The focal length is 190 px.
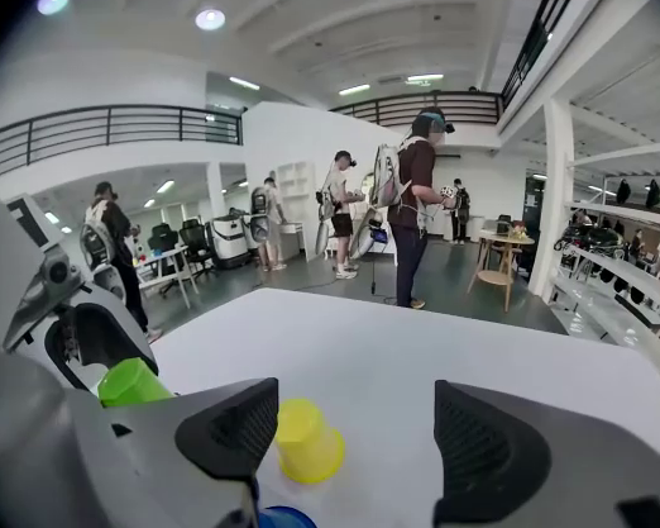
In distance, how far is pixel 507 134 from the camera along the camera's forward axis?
2465mm

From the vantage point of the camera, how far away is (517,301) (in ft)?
5.00

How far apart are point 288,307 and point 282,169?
3961mm

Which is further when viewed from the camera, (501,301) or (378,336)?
(501,301)

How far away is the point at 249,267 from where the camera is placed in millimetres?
3781

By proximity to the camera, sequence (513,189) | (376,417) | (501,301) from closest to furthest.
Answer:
(376,417) < (501,301) < (513,189)

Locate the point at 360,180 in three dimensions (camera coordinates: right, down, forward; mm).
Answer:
(525, -1506, 3317)

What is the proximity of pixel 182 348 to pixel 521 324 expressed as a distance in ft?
7.46

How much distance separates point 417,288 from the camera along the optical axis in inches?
85.17

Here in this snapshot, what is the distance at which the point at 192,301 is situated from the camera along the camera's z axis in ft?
8.18

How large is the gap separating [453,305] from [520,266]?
2.06 meters

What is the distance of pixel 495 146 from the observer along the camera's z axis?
3026 millimetres

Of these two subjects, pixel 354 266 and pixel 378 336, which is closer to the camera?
pixel 378 336

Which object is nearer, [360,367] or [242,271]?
[360,367]

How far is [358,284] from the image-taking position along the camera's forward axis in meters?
2.47

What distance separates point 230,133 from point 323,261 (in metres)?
4.12

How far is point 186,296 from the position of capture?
2.31 m

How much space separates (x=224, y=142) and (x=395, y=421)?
582.2cm

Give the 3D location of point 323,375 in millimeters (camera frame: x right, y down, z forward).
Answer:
(-15, 173, 272)

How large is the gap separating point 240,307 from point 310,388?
14.49 inches

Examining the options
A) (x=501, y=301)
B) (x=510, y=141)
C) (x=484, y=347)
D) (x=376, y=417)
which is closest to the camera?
(x=376, y=417)

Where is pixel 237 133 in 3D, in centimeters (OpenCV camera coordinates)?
(-243.5, -335.9, 438.0)

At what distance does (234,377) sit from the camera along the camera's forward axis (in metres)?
0.28
